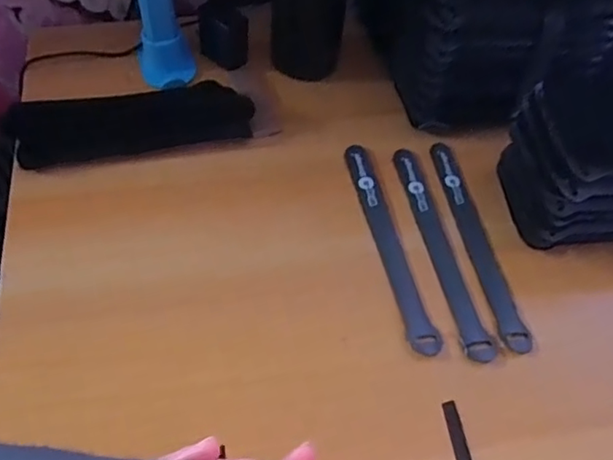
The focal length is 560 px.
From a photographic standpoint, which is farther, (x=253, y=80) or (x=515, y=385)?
(x=253, y=80)

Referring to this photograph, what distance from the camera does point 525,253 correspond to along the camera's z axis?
0.47 metres

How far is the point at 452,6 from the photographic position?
0.47 metres

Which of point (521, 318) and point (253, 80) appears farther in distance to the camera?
point (253, 80)

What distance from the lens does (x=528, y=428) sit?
403mm

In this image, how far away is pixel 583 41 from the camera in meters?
0.51

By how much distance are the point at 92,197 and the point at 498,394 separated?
366mm

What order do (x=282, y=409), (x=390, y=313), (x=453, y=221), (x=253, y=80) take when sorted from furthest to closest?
(x=253, y=80) → (x=453, y=221) → (x=390, y=313) → (x=282, y=409)

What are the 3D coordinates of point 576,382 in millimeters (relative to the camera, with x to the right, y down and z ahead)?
(201, 114, 428)

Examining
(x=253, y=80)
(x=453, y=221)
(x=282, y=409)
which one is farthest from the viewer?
(x=253, y=80)

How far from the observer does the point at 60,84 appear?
564mm

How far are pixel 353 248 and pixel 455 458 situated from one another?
17.2 centimetres

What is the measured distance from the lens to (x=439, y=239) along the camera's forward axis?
0.47 metres

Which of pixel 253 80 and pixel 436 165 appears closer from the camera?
pixel 436 165

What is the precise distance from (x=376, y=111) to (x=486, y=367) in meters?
0.27

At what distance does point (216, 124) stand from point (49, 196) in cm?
16.3

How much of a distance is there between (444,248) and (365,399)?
0.15m

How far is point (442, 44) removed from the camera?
1.605 ft

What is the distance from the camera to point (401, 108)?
22.23 inches

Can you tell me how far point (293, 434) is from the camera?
0.37 meters

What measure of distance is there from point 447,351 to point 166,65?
38.5 centimetres

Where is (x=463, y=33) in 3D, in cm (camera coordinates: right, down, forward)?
(13.0, -16.2, 47.8)

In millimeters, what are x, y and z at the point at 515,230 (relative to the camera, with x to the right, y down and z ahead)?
(175, 1, 482)
